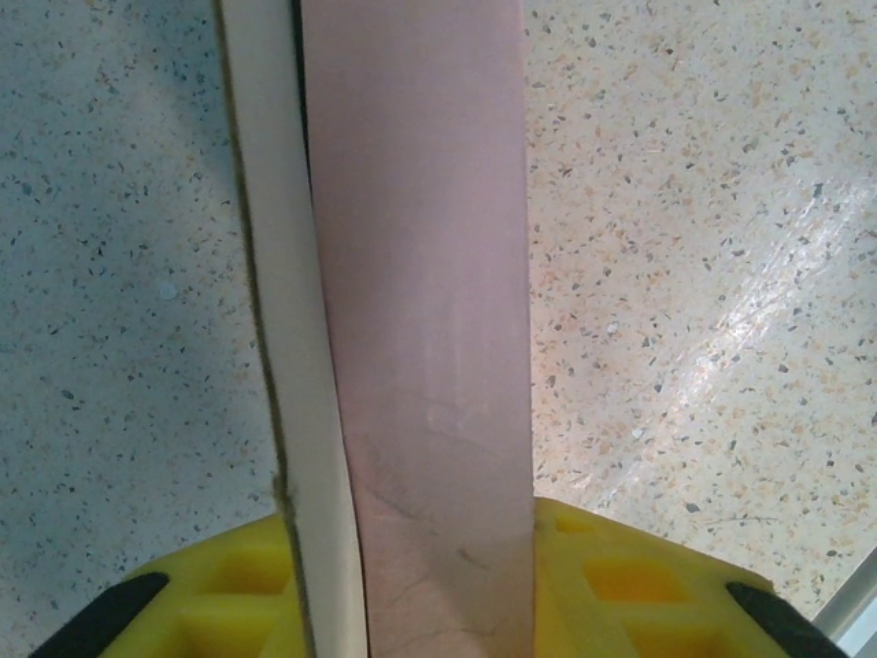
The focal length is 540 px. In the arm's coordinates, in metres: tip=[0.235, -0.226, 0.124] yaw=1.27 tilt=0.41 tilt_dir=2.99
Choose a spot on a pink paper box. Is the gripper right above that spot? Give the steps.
Pink paper box: at (418, 274)
Where the gripper would land: (445, 524)
Gap right in the image ≈ -0.002 m
Gap up in the image ≈ 0.042 m
Image right, in the arm's axes = (cos(yaw), sin(yaw)) = (cos(1.27), sin(1.27)) = (0.296, 0.955)
Image up, in the arm's axes = (-sin(yaw), cos(yaw)) = (-0.955, 0.296)
Move = gap right * image right + gap up * image up = -0.002 * (0.296, 0.955) + 0.042 * (-0.955, 0.296) = (-0.041, 0.011) m
New position = tip + move = (0.235, -0.226) + (-0.041, 0.011) = (0.194, -0.215) m
Length of the move = sqrt((-0.041)^2 + 0.011^2) = 0.042 m
Lined up (within 0.02 m)? 0.042 >= 0.02, so no
